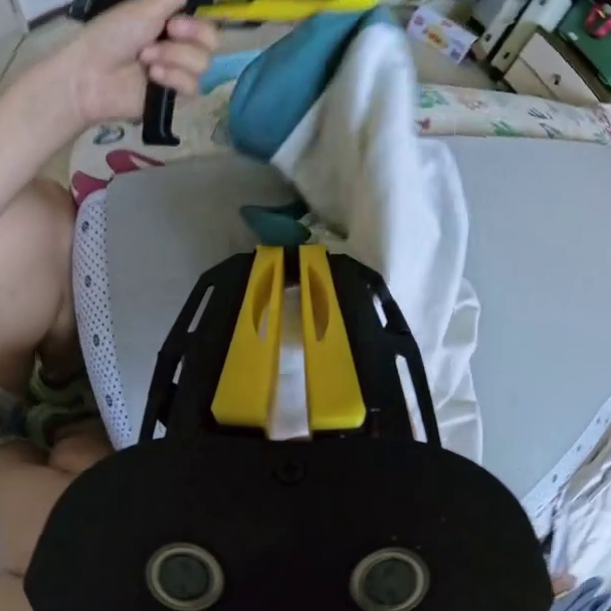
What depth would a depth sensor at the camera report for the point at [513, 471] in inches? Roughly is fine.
13 inches
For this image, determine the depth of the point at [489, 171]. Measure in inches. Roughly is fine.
17 inches
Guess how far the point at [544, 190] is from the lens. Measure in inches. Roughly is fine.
18 inches
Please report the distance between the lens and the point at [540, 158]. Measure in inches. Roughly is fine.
19 inches
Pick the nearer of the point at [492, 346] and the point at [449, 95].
the point at [492, 346]
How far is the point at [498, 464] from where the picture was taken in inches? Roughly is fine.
13 inches
